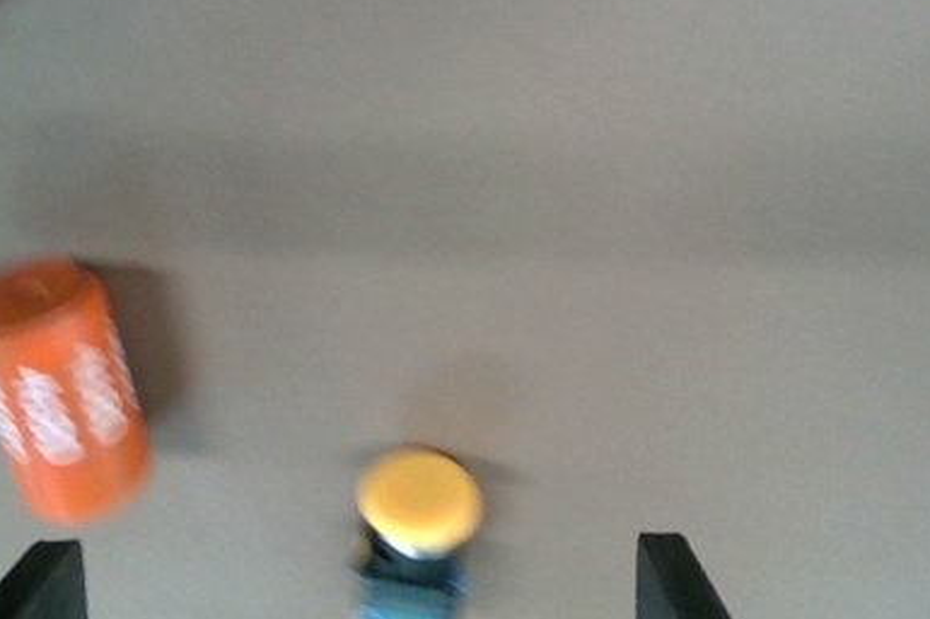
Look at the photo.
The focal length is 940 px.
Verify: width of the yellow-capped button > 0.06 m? no
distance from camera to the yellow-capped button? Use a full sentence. From the lens, the yellow-capped button is about 0.314 m away.
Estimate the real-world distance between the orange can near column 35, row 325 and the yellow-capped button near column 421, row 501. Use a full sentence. The segment joining the orange can near column 35, row 325 and the yellow-capped button near column 421, row 501 has a length of 0.137 m.
